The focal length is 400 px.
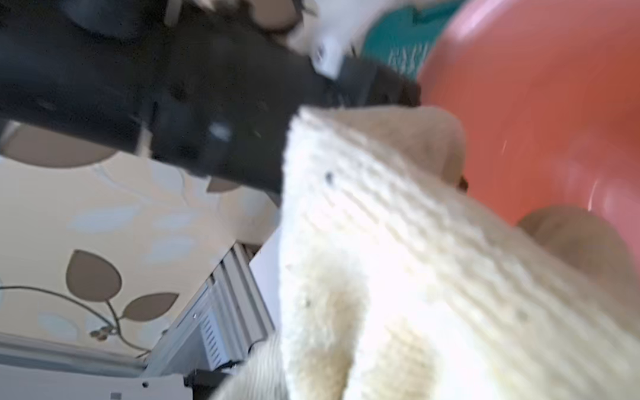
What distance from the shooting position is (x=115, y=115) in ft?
0.469

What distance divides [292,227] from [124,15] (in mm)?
95

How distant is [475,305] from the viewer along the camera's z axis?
0.050 metres

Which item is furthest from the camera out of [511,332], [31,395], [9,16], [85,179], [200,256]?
[200,256]

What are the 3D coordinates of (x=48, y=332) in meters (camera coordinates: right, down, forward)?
(-0.453, 0.211, 0.682)

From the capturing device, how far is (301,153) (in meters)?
0.068

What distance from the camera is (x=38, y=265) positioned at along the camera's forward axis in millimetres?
601

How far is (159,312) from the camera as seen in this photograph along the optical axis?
2.383 feet

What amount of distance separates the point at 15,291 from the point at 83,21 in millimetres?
645

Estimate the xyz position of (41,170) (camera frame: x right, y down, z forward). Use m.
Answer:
(-0.343, -0.031, 0.525)

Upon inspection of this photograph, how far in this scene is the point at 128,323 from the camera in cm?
72.2

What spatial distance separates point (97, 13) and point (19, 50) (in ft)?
0.085

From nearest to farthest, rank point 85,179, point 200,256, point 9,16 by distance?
point 9,16
point 85,179
point 200,256

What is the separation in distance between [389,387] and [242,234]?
62.9cm

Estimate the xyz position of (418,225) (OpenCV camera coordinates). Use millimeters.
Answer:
(14, 3, 55)

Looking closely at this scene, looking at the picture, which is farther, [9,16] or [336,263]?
[9,16]

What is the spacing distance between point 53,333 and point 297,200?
79.1cm

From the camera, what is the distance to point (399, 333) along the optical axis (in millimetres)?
58

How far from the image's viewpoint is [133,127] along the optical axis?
147mm

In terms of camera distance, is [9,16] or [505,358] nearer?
[505,358]

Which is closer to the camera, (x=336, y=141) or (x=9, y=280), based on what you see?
(x=336, y=141)

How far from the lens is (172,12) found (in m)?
0.145
